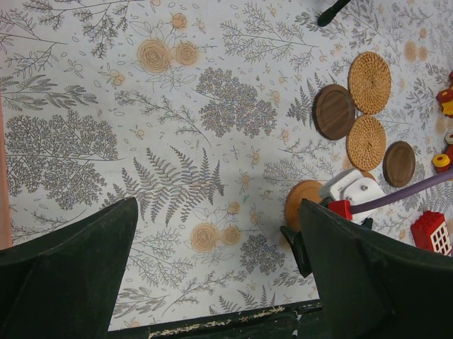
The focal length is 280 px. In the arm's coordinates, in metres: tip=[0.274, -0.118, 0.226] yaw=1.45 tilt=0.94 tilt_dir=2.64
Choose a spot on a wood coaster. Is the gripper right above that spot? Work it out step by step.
Wood coaster: at (334, 116)
Where the gripper would land: (142, 181)
Gap right in the picture ~ 0.302 m
Gap up in the picture ~ 0.099 m
Picture right, in the arm's axes = (cos(yaw), sin(yaw)) = (cos(1.45), sin(1.45)) = (0.121, 0.993)
Picture up, in the arm's axes = (-sin(yaw), cos(yaw)) = (-0.993, 0.121)
Move = gap right * picture right + gap up * picture up = 0.302 * (0.121, 0.993) + 0.099 * (-0.993, 0.121) = (-0.062, 0.312) m
Goal = tip + move = (0.274, -0.118) + (-0.062, 0.312) = (0.212, 0.194) m
Distance to move = sqrt((-0.062)**2 + 0.312**2) = 0.318 m
Lined up (within 0.02 m)? 0.318 >= 0.02, so no
